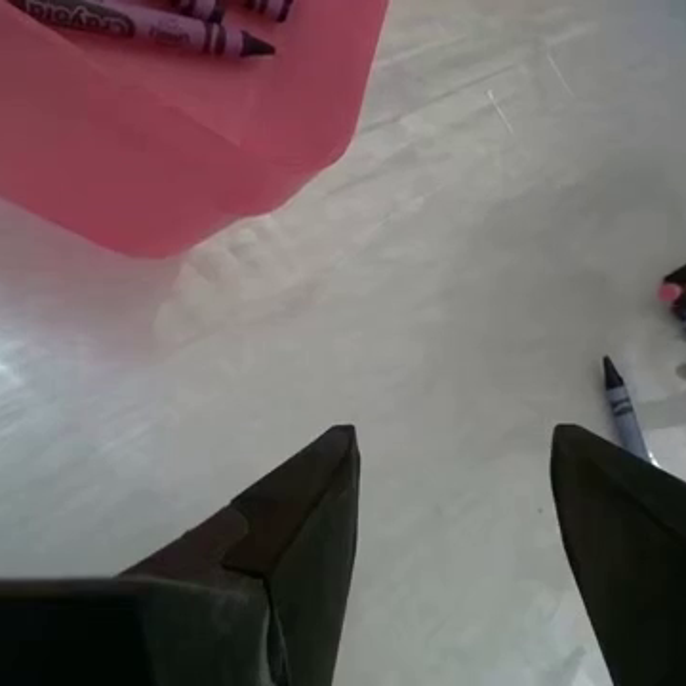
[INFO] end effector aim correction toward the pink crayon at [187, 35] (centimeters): 6.7 to the left / 7.8 up
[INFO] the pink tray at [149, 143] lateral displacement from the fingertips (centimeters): 5.5 to the left
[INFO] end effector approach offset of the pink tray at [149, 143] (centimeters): 1.9
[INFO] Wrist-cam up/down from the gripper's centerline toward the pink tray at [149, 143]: up
